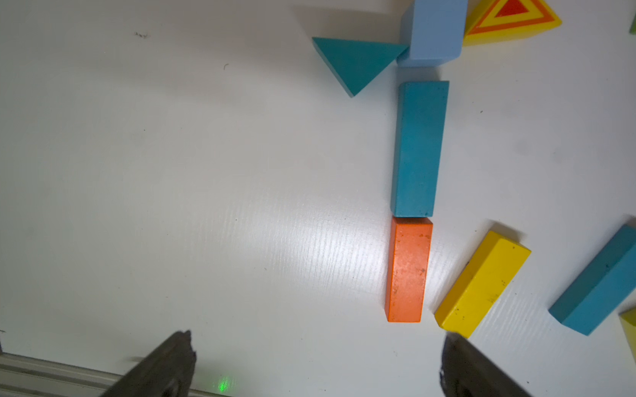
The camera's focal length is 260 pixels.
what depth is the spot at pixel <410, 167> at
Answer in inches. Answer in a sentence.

The range from the camera to the spot at pixel <410, 167> is 7.3 inches.

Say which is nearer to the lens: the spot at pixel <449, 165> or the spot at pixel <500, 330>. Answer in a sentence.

Of the spot at pixel <449, 165> and the spot at pixel <500, 330>, nearest the camera position is the spot at pixel <449, 165>.

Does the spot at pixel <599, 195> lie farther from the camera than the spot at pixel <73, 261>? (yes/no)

no

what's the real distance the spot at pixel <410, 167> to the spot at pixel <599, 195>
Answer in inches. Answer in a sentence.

The vector from the spot at pixel <410, 167> to the spot at pixel <599, 195> has a length of 6.1 inches.

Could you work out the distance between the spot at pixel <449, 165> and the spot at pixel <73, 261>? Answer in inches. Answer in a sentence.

The distance separating the spot at pixel <449, 165> and the spot at pixel <73, 261> is roughly 13.6 inches.

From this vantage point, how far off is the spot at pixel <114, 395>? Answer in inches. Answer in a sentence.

The z-distance from the camera to the spot at pixel <114, 395> is 2.5 inches.

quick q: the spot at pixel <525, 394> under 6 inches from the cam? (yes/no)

yes

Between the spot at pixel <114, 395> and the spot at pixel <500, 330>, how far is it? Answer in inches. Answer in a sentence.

The spot at pixel <500, 330> and the spot at pixel <114, 395> are 11.6 inches apart.

